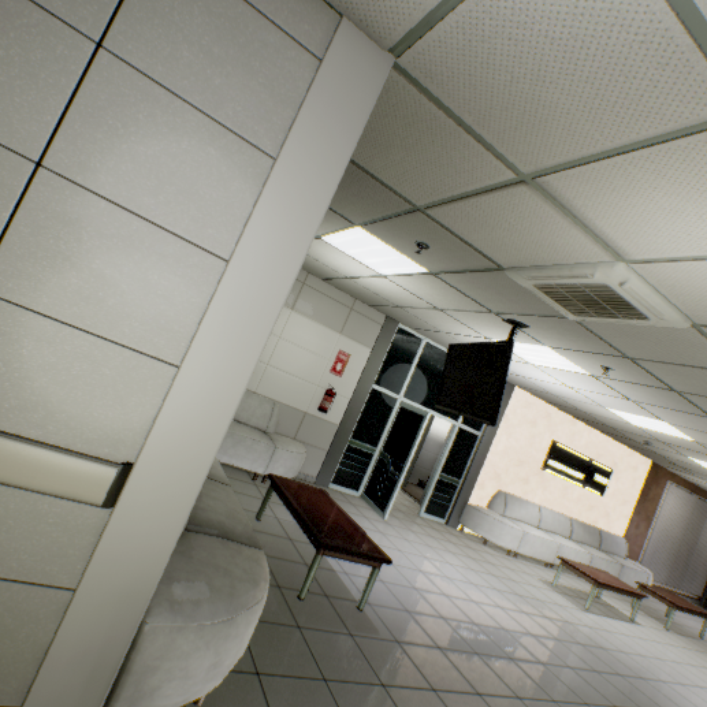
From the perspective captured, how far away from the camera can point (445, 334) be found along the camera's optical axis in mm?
7525

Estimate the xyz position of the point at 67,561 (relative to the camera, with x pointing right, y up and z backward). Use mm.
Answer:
(-1134, -822, -1680)

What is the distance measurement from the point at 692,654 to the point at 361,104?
10511 millimetres

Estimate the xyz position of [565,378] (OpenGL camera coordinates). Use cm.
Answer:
(324, -37, -697)

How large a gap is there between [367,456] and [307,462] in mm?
1230

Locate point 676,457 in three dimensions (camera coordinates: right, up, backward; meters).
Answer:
(6.99, -2.25, -10.05)

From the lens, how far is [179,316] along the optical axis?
175 cm

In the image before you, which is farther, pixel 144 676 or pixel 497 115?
pixel 497 115

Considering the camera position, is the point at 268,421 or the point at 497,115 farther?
the point at 268,421

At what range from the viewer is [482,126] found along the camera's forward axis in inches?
87.2

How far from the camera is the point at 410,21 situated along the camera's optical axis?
1770 millimetres

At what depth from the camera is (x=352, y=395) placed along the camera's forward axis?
7.96m

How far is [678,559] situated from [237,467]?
544 inches

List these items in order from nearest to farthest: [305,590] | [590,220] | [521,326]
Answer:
[590,220] → [305,590] → [521,326]

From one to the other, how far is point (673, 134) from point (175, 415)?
2.34m

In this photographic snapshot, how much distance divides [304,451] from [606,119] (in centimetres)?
603

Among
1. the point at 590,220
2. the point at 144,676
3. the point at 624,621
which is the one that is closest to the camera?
the point at 144,676

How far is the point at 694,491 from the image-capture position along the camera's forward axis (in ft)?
44.9

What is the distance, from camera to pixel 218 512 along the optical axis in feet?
10.2

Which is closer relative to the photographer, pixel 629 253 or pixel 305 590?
pixel 629 253

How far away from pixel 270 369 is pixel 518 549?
626cm

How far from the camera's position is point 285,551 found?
4543mm

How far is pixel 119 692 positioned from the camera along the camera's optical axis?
180 cm
